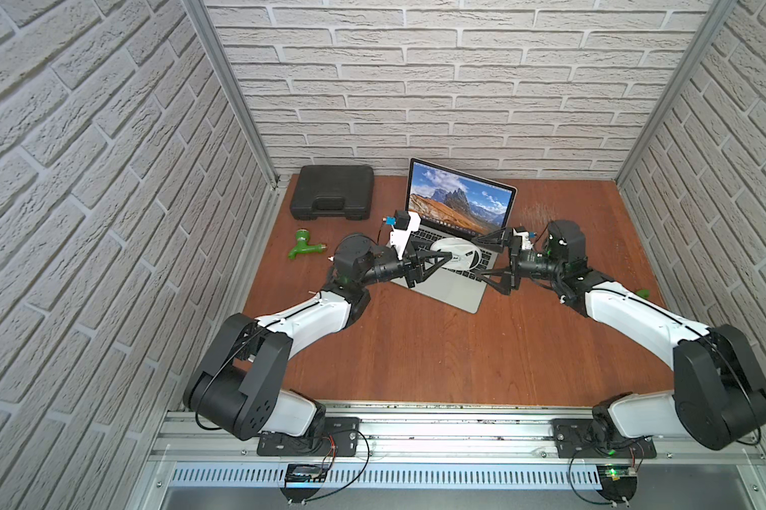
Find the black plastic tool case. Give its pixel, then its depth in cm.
(320, 187), 113.1 cm
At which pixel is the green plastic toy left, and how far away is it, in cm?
(303, 245), 103.5 cm
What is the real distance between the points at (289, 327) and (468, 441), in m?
0.503
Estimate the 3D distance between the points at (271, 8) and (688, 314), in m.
1.279
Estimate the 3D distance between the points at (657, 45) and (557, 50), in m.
0.246
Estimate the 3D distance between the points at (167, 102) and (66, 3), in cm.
23.4
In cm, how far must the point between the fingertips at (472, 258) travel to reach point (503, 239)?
10.2
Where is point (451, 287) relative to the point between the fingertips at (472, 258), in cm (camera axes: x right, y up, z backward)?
-3.6, -9.8, -16.5
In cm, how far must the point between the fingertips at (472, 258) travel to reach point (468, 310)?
19.7
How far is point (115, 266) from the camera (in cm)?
63.8
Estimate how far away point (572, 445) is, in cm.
74.6
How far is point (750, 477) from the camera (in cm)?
72.5
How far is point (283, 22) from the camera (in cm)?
87.5
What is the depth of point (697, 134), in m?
0.919
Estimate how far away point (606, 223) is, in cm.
113.0
